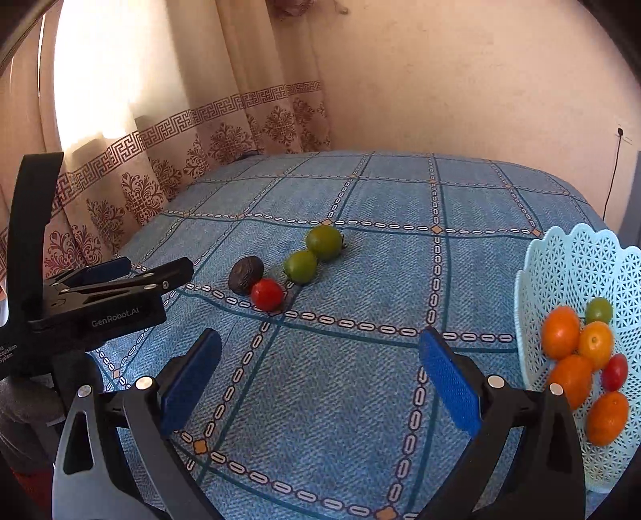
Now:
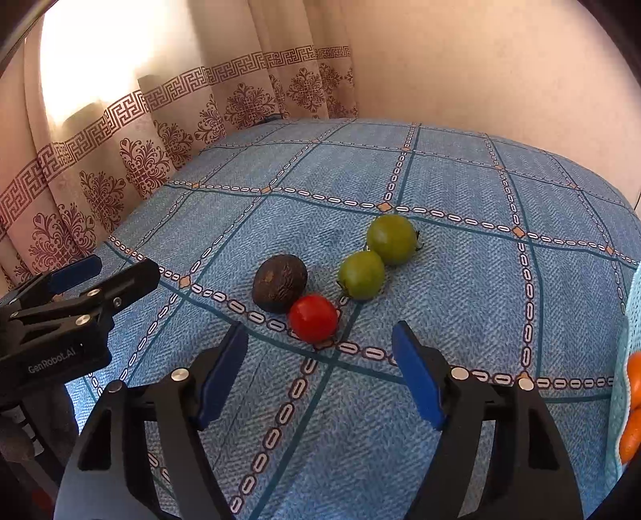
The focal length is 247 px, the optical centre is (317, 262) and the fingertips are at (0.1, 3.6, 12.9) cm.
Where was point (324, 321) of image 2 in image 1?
[272, 295]
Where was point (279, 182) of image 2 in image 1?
[250, 209]
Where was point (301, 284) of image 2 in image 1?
[259, 274]
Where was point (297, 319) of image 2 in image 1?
[255, 293]
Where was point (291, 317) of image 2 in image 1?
[252, 295]
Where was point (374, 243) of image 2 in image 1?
[311, 246]
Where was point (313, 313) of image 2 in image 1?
[263, 289]
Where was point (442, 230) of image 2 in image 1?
[368, 235]
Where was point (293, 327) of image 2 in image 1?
[254, 303]
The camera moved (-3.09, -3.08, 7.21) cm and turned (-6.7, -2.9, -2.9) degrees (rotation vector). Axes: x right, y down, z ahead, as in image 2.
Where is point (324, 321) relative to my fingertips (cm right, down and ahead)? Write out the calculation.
In image 1: (272, 295)
Lens distortion: small
With the camera's turn undone = (272, 295) rotated by (6.7, 2.9, 2.9) degrees = (284, 264)
Disparity in y = 264 - 321 = -57 px
Pixels from centre = 264 - 262 = 2 px
Depth = (focal length · move down - pixels from centre · move ahead) / disparity = (247 · (-3.08) - 2 · 7.21) / (-57) = (-760.76 - 14.42) / (-57) = -775.18 / (-57) = 13.6 cm
Right of the camera = (x - centre x) · depth / focal length = (324 - 317) · 13.6 / 247 = 0.4 cm
Down from the camera = (y - centre y) · depth / focal length = (321 - 262) · 13.6 / 247 = 3.2 cm
Offset = (right, down, depth) - fingertips = (0.4, 3.2, 13.6) - (0.1, 3.6, 12.9) = (0.3, -0.4, 0.7) cm
Between the fingers? maybe
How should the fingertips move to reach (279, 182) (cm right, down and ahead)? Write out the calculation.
In image 1: (250, 209)
Lens distortion: too large to triangulate
Depth ≈ 26.2 cm
Right of the camera ≈ -4.3 cm
Down from the camera ≈ -9.0 cm
Offset = (right, down, depth) - fingertips = (-4.3, -9.0, 26.2) - (0.1, 3.6, 12.9) = (-4.4, -12.6, 13.3) cm
Between the fingers? no
